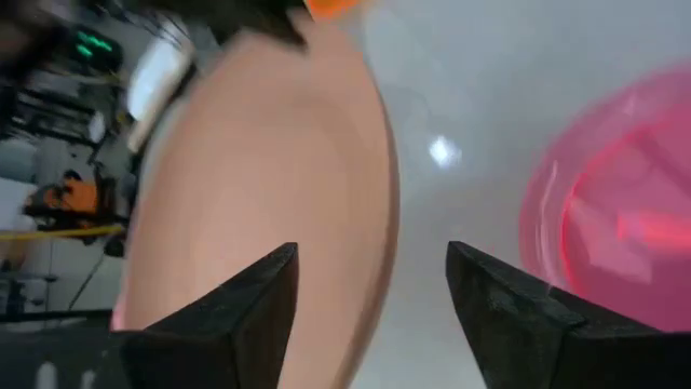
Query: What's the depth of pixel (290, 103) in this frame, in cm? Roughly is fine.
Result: 17
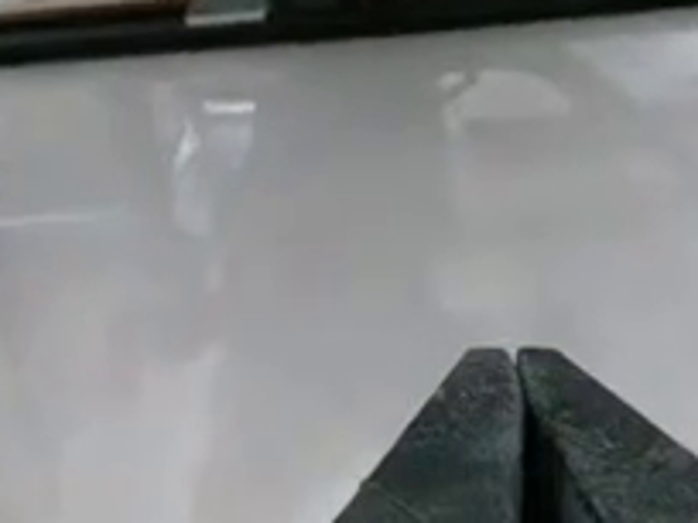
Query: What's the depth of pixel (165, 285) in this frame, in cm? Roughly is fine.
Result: 44
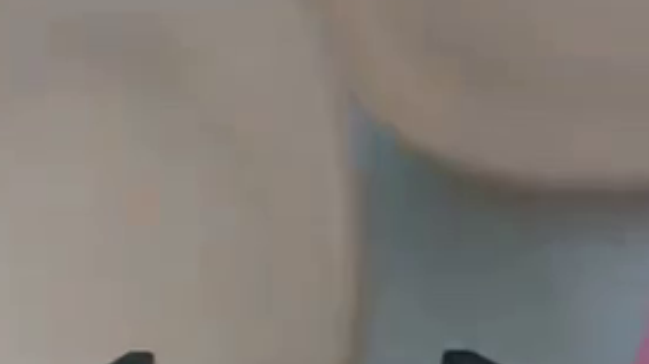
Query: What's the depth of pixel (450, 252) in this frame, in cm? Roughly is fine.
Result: 21
